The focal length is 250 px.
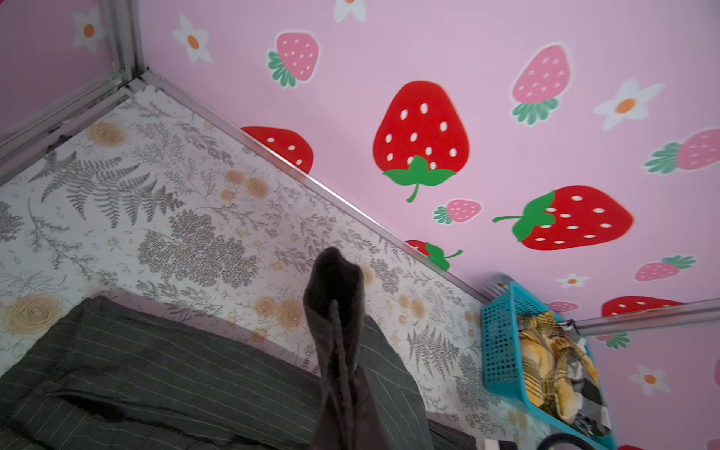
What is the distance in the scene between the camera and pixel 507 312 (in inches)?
22.66

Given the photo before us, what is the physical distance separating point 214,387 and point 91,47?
50.6 cm

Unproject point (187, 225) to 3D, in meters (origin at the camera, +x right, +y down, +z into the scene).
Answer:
(-0.243, -0.016, 0.376)

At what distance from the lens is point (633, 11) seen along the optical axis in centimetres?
27.8

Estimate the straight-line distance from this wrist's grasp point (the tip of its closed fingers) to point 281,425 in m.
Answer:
0.324

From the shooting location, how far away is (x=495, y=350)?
57.1 centimetres

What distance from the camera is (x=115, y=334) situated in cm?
28.5

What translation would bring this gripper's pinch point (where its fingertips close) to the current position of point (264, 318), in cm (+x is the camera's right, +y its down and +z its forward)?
(-12.9, 6.6, 28.9)

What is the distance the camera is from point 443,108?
39.6cm

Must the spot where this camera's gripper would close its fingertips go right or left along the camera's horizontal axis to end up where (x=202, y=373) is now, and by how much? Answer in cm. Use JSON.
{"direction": "left", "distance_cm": 18.6}

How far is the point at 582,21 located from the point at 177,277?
1.908 ft

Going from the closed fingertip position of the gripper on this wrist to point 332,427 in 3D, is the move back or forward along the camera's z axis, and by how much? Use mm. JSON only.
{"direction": "back", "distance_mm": 28}

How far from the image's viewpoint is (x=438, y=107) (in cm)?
39.6

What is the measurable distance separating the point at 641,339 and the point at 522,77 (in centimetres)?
70.9

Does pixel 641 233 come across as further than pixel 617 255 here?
No

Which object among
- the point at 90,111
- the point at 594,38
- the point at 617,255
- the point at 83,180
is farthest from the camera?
the point at 617,255

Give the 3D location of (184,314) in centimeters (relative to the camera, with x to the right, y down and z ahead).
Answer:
(-21.9, 9.7, 33.3)

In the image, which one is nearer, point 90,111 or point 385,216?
point 90,111

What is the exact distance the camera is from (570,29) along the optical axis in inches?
11.75

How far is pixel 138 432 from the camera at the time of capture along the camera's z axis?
0.879ft

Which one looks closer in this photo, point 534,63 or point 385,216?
point 534,63

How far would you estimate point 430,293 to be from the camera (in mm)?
595

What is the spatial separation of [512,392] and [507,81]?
51.9 centimetres

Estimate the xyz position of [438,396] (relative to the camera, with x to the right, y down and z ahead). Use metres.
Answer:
(0.176, 0.294, 0.495)

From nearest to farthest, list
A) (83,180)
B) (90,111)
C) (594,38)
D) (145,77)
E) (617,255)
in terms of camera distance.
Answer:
(594,38), (83,180), (90,111), (145,77), (617,255)

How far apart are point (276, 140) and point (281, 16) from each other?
198 millimetres

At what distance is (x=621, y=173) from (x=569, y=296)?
370 millimetres
